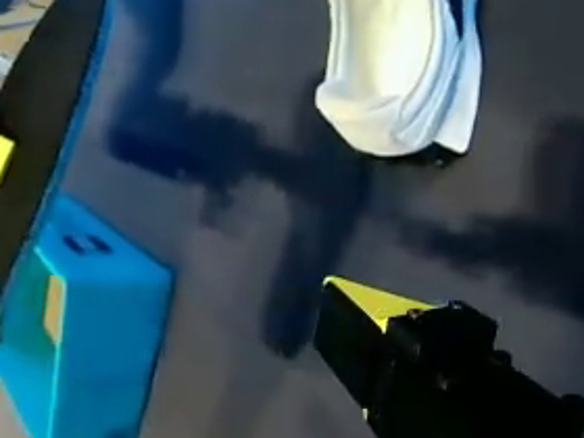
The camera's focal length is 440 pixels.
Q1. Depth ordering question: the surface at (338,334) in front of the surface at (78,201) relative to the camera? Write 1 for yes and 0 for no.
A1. 1

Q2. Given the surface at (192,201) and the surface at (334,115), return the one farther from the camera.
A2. surface at (192,201)

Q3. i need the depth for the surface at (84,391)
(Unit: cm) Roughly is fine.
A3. 47

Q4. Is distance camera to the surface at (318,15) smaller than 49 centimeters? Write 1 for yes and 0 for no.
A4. 1

